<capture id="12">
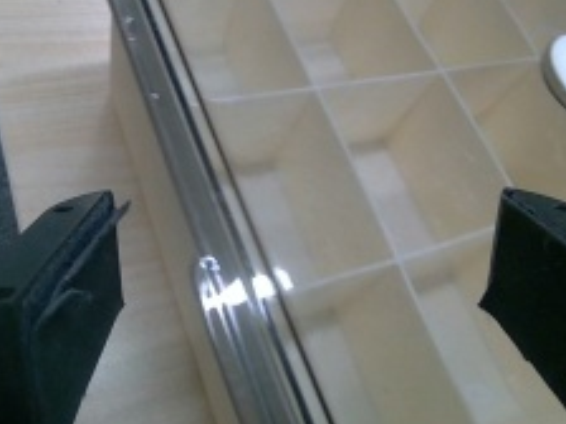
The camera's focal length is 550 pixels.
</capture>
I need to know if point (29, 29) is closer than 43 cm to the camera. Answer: Yes
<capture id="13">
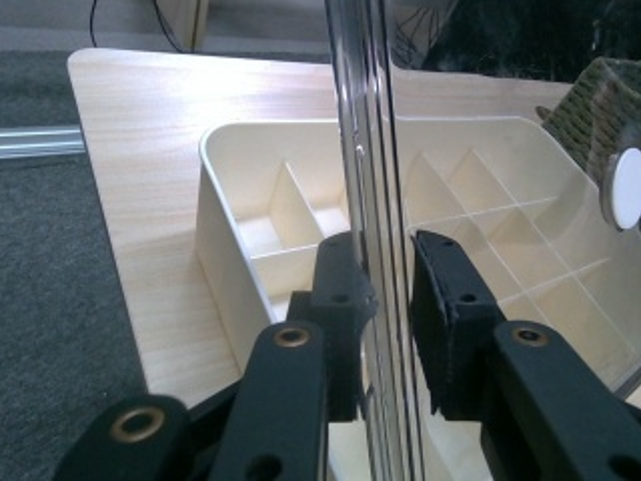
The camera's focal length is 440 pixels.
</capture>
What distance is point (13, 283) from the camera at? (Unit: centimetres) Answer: 84.4 cm
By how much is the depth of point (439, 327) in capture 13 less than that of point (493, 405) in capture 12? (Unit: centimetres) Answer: 13.0 cm
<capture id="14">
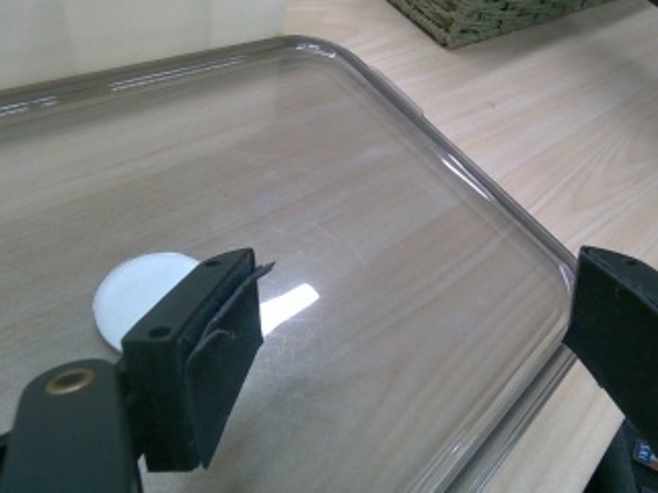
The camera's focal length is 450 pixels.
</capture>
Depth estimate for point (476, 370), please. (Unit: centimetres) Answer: 15.8 cm
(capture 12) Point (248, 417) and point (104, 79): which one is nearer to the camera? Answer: Point (248, 417)
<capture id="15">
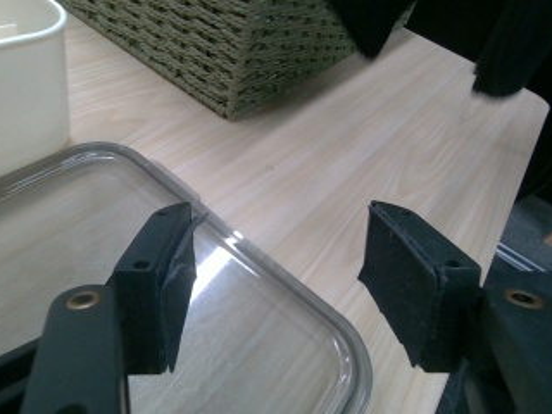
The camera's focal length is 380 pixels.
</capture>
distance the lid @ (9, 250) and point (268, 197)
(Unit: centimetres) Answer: 14.4 cm
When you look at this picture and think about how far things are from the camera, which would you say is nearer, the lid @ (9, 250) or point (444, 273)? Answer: Point (444, 273)
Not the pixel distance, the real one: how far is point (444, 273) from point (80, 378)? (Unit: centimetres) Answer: 6.2 cm
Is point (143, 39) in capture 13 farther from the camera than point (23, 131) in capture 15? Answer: Yes
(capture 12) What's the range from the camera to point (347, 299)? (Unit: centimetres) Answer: 18.5 cm
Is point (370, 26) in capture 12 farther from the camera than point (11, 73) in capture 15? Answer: Yes
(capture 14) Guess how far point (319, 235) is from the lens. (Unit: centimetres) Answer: 17.6 cm
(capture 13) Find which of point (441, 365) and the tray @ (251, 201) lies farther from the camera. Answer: The tray @ (251, 201)
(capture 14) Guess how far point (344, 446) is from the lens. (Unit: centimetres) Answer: 13.3 cm
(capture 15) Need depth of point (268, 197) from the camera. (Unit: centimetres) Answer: 23.9 cm
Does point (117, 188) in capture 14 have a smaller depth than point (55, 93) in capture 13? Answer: Yes
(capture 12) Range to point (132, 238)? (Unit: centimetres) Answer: 19.2 cm
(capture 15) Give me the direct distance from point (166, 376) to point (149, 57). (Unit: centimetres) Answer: 24.4 cm
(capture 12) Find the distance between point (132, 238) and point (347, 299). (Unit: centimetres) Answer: 7.7 cm
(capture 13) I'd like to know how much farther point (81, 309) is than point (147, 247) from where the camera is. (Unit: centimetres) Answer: 60.1 cm
